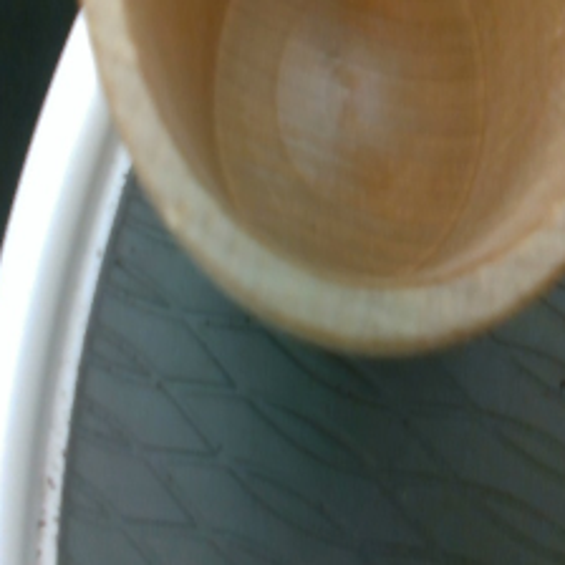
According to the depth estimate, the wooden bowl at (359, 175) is 110 millimetres from the camera.
